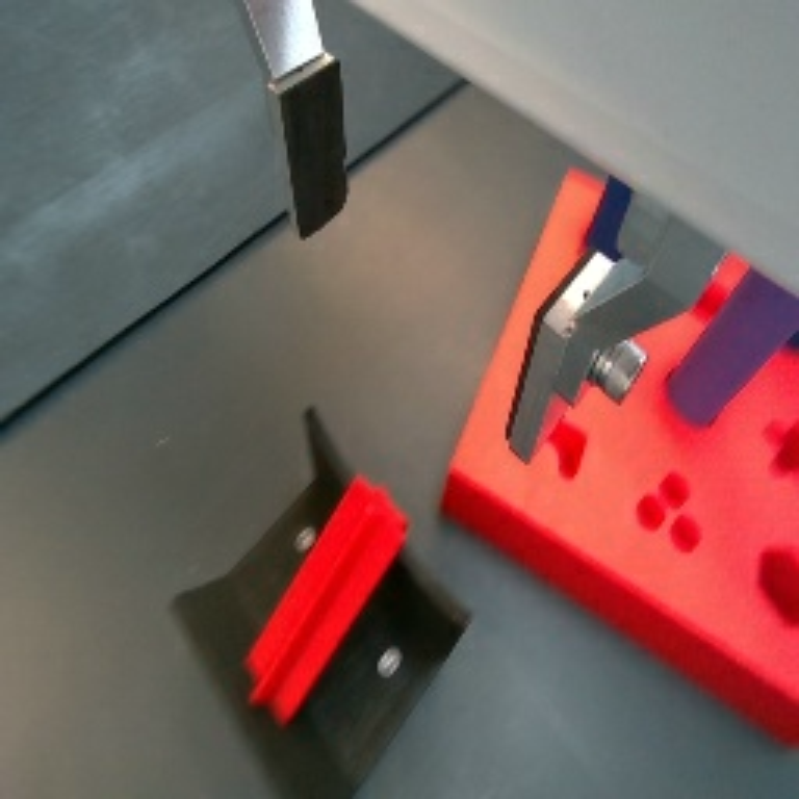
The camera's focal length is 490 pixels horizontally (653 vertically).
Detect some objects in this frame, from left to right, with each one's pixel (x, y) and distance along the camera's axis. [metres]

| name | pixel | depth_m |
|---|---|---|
| red plastic block | [363, 535] | 0.234 |
| red plastic block | [685, 538] | 0.285 |
| purple cylinder peg | [759, 316] | 0.243 |

